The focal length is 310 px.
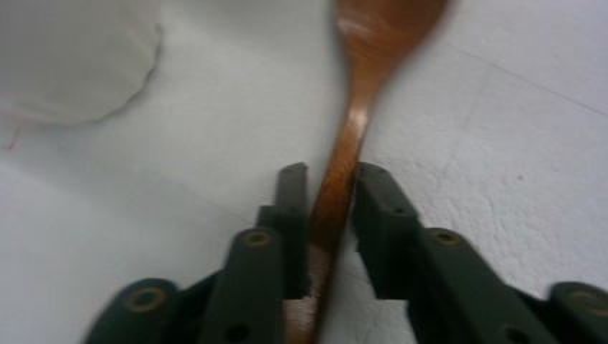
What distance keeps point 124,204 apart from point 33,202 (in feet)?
0.113

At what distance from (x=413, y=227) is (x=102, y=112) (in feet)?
0.354

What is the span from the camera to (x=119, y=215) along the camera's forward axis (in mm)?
114

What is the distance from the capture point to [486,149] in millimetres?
114

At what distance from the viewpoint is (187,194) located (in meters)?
0.114

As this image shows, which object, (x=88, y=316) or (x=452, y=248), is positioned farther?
(x=88, y=316)

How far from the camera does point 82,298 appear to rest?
11.1cm

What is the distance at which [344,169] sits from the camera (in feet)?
0.299

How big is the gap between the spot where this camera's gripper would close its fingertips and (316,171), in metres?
0.008

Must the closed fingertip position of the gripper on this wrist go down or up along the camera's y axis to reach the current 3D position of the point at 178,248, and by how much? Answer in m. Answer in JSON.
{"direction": "down", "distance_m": 0.021}

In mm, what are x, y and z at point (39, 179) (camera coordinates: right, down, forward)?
(-99, 3, 116)

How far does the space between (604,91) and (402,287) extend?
11.3cm

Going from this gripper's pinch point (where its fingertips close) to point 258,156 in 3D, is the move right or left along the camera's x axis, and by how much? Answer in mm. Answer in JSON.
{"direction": "left", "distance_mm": 25}

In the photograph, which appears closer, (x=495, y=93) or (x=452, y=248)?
(x=452, y=248)

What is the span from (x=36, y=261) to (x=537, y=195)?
183 mm

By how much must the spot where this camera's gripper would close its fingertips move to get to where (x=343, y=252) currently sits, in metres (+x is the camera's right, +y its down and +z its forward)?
(0.004, 0.020, -0.010)

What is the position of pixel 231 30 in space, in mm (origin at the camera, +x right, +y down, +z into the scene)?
(-28, -54, 120)

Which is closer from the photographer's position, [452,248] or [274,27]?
[452,248]

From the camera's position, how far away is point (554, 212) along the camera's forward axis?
11.1 cm

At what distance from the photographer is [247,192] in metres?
0.114

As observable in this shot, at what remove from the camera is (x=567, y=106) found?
11.5 cm

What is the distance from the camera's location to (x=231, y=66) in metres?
0.118

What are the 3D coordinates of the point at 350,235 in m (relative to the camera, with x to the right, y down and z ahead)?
(0.014, 0.019, 0.094)

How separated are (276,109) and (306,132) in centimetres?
1.4
